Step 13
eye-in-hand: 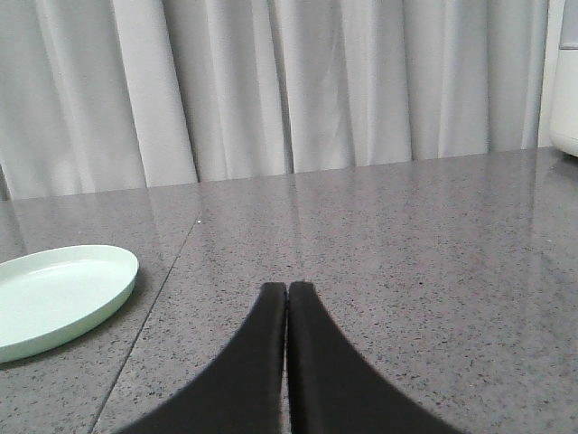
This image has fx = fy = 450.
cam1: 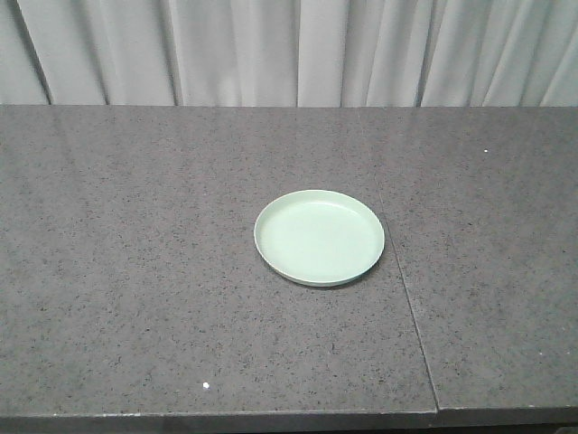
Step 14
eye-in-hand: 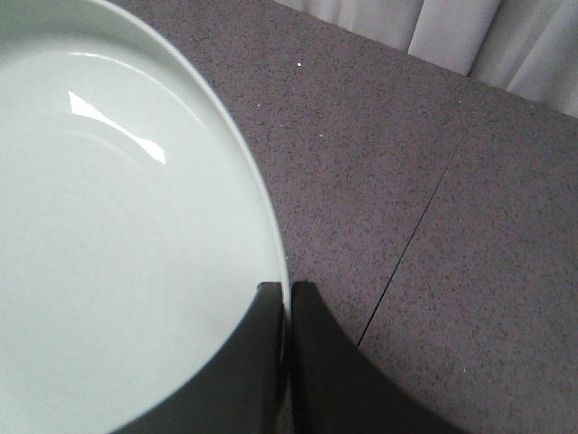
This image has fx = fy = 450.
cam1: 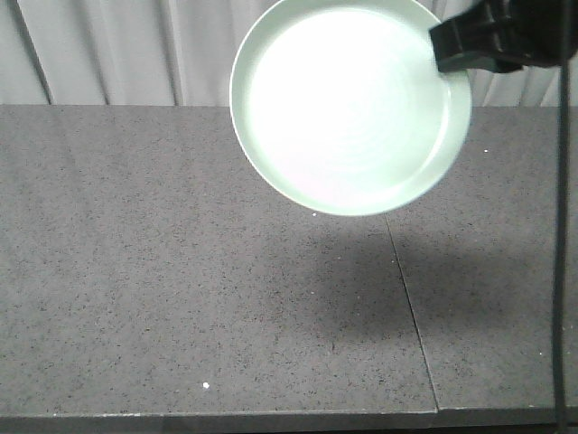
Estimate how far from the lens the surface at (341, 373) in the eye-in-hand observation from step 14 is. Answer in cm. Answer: 7.5 centimetres
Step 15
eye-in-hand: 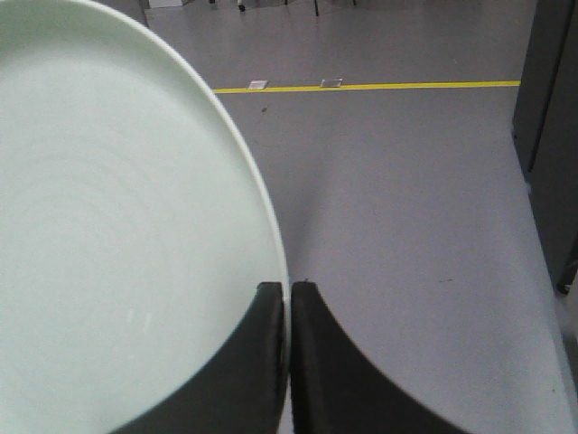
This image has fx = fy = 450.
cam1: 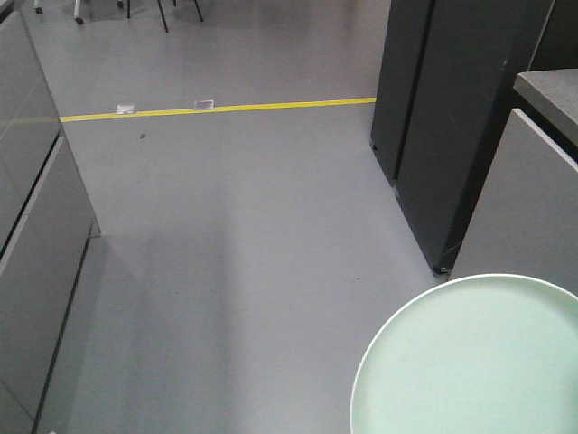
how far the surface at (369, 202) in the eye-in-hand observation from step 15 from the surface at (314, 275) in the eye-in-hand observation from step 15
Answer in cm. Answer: 40.9 centimetres
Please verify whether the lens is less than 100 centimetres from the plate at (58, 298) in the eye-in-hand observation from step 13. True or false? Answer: True
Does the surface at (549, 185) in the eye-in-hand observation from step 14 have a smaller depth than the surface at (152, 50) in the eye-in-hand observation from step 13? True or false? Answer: True
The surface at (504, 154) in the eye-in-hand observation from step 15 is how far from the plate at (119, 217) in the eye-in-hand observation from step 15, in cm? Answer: 189.4 centimetres
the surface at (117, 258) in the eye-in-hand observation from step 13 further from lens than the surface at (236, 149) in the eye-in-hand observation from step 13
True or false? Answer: False
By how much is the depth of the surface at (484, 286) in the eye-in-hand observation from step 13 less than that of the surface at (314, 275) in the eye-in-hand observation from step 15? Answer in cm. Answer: 106.4 centimetres
